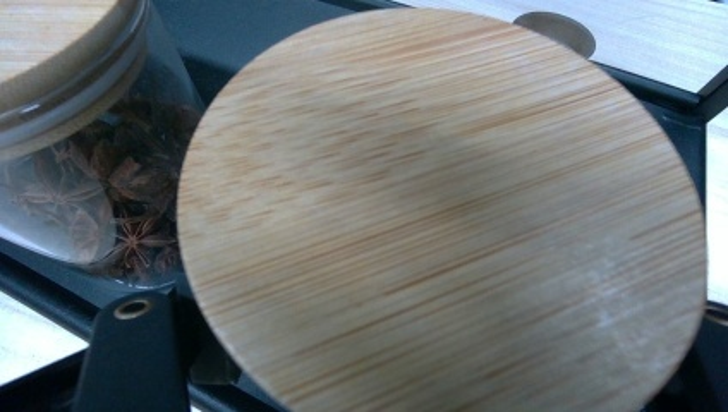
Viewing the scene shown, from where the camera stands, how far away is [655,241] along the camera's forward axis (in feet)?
0.20

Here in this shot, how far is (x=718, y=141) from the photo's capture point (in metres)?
0.18

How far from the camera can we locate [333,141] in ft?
0.22

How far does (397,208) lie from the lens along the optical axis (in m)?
0.06

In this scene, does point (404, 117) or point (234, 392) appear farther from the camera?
point (234, 392)

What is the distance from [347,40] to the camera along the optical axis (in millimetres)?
78

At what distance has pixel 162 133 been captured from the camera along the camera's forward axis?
0.09 m

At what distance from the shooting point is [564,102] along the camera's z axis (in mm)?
72

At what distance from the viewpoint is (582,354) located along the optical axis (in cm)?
5.3

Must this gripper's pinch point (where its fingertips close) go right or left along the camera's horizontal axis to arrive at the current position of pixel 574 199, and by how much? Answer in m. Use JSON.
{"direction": "right", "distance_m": 0.027}

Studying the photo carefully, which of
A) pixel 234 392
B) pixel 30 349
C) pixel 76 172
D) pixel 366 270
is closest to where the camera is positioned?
pixel 366 270

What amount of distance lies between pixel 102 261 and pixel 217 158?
0.07m

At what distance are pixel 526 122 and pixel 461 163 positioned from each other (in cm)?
1.6

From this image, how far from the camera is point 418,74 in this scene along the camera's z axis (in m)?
0.07

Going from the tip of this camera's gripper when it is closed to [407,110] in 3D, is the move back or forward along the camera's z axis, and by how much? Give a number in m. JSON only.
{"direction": "back", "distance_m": 0.042}

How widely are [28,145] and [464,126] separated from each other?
0.08 meters

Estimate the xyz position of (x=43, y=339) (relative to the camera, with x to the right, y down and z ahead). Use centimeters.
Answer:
(-11.2, 4.7, 13.0)

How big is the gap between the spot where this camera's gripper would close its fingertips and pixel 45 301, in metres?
0.12

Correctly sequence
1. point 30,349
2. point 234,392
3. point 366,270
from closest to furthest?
point 366,270, point 234,392, point 30,349

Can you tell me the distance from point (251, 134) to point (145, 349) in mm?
41

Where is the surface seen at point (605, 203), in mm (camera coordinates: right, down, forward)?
(41, 0, 63)

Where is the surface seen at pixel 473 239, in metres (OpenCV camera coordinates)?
(0.018, 0.005, 0.060)

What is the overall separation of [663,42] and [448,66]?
230 mm

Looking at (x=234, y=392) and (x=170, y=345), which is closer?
(x=170, y=345)

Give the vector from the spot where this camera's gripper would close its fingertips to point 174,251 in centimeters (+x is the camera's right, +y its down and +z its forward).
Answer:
(-7.0, 0.8, 0.8)

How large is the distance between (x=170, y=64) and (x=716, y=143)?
235 mm
